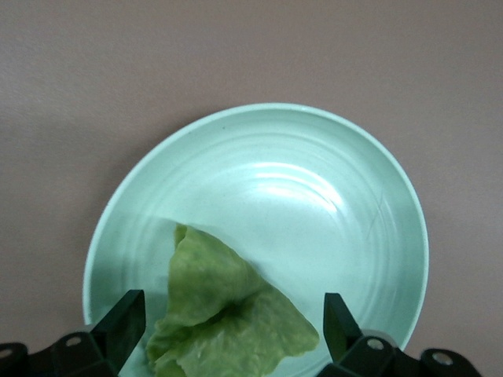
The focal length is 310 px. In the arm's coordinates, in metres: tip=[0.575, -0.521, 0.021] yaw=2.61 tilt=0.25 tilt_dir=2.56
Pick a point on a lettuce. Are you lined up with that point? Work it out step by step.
Lettuce: at (229, 315)
Going straight down, the gripper lands at: (234, 307)
Error right in the picture ≈ -0.004 m
Error up in the picture ≈ -0.001 m
Picture right, in the arm's axes = (cos(yaw), sin(yaw)) = (cos(2.61), sin(2.61)) = (-0.862, 0.507)
Picture up, in the arm's axes = (-sin(yaw), cos(yaw)) = (-0.507, -0.862)
Move = error right * picture right + error up * picture up = -0.004 * (-0.862, 0.507) + (-0.001) * (-0.507, -0.862) = (0.004, -0.001) m
Target = tip + move = (0.575, -0.521) + (0.004, -0.001) = (0.579, -0.522) m
Distance to move = sqrt(0.004^2 + (-0.001)^2) = 0.004 m
Lined up (within 0.02 m)? 0.004 < 0.02, so yes
